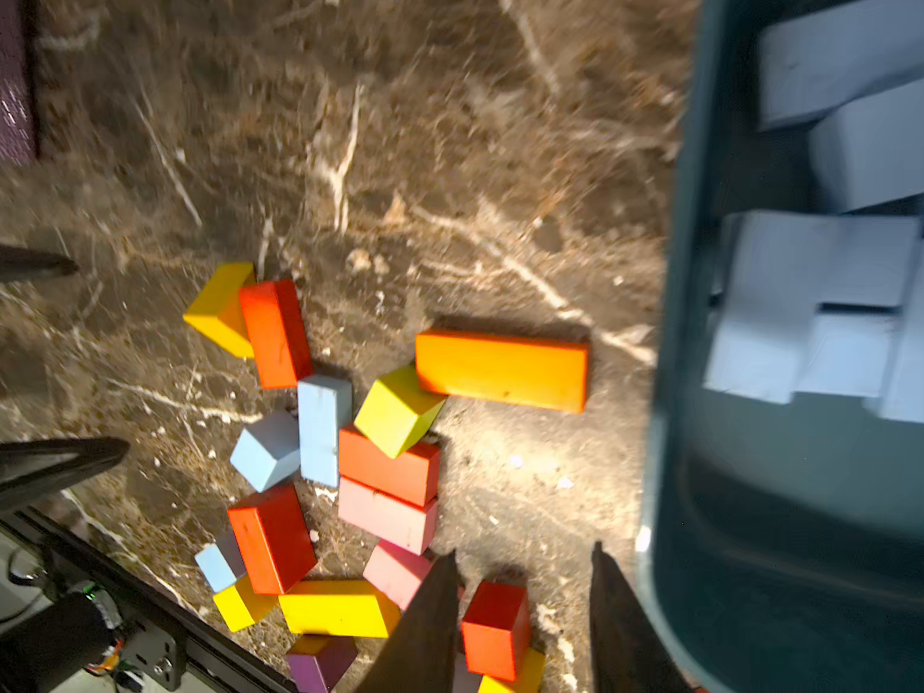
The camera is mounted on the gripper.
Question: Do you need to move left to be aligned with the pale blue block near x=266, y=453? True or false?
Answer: True

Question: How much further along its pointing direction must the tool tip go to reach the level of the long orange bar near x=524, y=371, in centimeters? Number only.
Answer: 10.5

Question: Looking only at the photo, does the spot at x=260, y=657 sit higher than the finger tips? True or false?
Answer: False

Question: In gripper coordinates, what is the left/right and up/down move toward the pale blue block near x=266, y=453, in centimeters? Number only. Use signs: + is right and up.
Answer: (-15.2, -7.4)

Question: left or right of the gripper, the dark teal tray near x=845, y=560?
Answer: right

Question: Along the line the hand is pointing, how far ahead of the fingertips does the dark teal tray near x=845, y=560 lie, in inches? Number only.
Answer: 2.2

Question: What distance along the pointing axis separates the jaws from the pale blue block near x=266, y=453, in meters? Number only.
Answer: 0.125

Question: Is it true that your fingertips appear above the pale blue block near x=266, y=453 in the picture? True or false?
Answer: False

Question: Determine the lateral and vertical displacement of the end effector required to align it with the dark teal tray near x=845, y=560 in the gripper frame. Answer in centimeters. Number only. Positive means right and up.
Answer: (14.2, -6.8)

